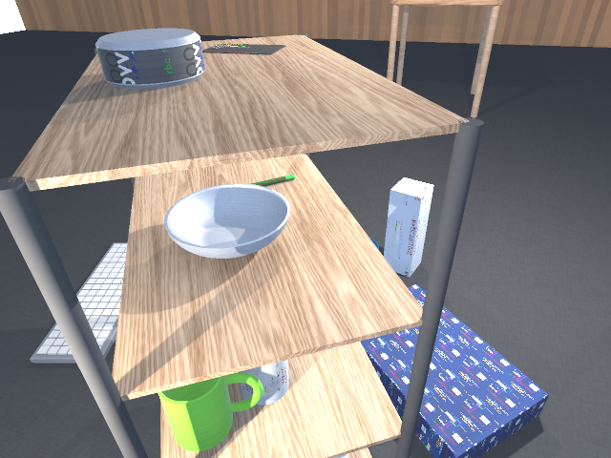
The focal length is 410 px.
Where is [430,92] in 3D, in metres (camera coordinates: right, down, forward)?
(0.651, -0.716, 2.149)

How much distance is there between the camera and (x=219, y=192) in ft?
1.587

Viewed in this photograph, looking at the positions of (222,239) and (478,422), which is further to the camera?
(478,422)

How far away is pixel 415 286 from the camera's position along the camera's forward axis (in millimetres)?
812

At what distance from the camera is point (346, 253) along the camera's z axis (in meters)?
0.425

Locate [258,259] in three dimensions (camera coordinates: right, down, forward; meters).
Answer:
(-0.048, 0.031, 0.420)

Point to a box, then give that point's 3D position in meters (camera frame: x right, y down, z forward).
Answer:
(457,387), at (0.230, 0.240, 0.621)

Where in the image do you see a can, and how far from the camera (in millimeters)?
(151, 57), 319 millimeters

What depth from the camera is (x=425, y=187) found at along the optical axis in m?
0.840

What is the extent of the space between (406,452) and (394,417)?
0.126 ft

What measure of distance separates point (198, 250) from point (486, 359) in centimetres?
51.8

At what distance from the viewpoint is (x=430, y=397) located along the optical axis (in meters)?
0.609

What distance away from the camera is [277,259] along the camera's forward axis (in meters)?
0.419

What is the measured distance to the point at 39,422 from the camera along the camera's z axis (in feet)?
2.122

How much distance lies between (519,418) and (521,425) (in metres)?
0.034

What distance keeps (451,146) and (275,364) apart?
51.94 inches

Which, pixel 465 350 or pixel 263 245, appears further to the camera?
pixel 465 350

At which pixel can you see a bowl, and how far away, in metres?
[227,219], 0.477 metres

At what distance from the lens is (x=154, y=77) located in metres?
0.327

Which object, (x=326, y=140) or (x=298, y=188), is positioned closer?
(x=326, y=140)
